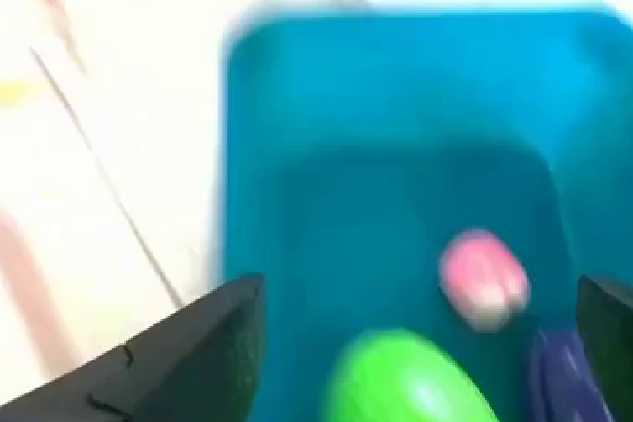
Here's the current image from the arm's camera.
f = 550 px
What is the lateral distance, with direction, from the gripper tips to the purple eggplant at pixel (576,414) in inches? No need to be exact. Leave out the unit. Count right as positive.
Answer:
+2
